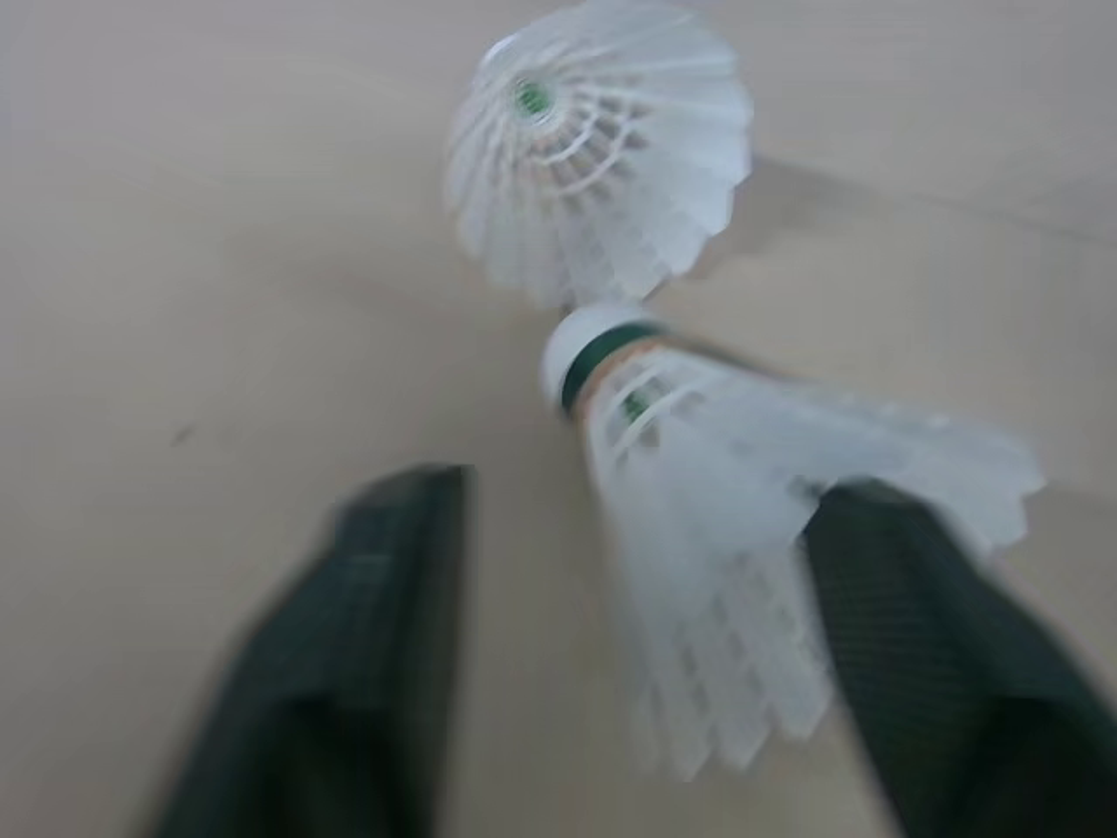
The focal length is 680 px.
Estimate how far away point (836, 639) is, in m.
0.083
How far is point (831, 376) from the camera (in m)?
0.152
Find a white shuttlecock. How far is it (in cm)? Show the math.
Position in the image: (599, 140)
Endpoints: (449, 150), (749, 160)
Apparent size = sqrt((749 - 449)^2 + (160 - 150)^2) = 300 px
Real size: about 7.8 cm
Depth = focal length * real size / apparent size = 680 * 7.8 / 300 = 17.7 cm
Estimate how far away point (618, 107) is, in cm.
16.8
